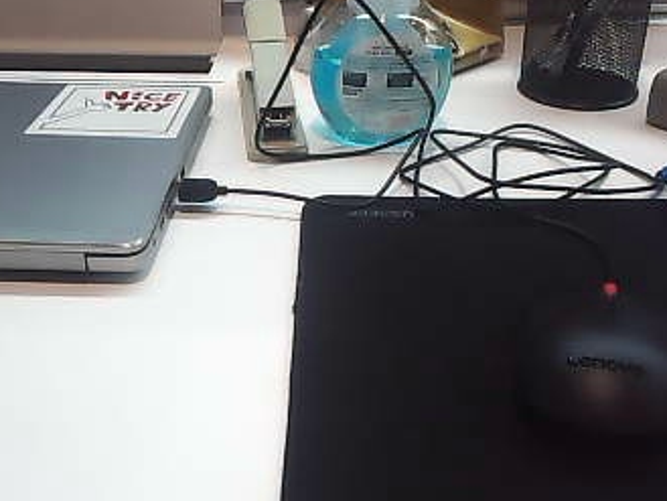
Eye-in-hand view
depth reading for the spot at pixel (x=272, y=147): 57 centimetres
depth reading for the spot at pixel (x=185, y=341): 40 centimetres
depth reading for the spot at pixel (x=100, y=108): 58 centimetres
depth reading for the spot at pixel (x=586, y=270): 45 centimetres
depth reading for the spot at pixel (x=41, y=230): 44 centimetres
